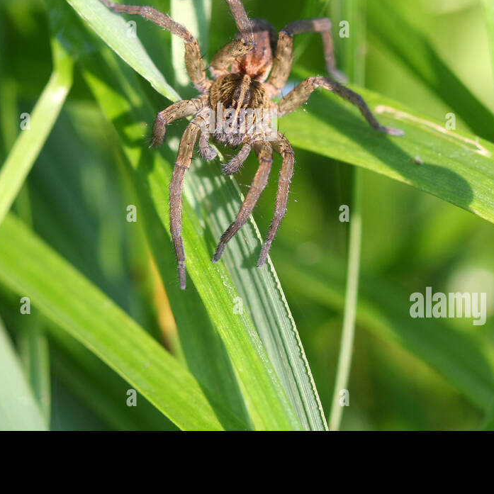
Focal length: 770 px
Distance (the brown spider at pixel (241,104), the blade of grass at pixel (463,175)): 3 cm.
